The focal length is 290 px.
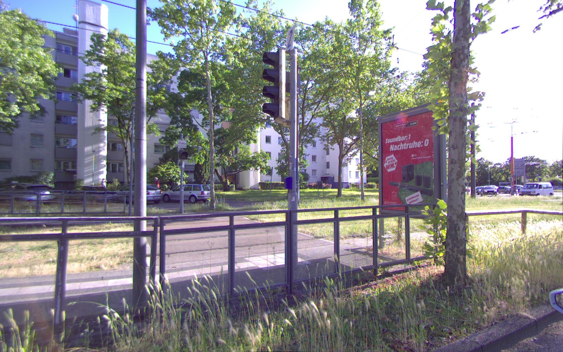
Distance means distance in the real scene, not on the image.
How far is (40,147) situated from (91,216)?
104 ft

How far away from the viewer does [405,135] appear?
5491 millimetres

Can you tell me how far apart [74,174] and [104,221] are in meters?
32.1

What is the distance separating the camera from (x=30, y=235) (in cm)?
719

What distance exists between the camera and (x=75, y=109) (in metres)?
32.6

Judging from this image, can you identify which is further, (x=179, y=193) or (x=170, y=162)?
(x=170, y=162)

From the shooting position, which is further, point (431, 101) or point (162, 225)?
point (162, 225)

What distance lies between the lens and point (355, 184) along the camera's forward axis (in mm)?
51473

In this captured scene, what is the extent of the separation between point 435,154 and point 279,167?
3616 centimetres

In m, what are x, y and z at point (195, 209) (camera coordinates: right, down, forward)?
(-4.24, 1.42, 13.80)

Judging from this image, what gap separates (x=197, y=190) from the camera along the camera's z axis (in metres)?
21.7

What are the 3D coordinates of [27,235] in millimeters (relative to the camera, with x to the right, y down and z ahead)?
(-6367, 1379, 7175)

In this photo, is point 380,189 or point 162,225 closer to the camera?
point 380,189

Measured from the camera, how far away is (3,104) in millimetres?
22578

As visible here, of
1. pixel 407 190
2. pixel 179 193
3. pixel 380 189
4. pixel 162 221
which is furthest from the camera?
pixel 179 193

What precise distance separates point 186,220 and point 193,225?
142cm

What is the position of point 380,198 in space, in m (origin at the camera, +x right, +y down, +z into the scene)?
(2.00, 0.40, 5.97)

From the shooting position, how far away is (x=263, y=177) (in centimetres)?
5086

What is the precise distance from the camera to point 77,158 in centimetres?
3245

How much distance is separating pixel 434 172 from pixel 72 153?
41672 millimetres

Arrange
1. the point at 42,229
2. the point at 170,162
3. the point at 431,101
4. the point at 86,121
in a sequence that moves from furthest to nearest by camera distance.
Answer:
the point at 170,162 > the point at 86,121 > the point at 42,229 > the point at 431,101

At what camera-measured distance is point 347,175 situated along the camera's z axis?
63.1 metres

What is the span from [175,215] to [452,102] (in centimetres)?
1070
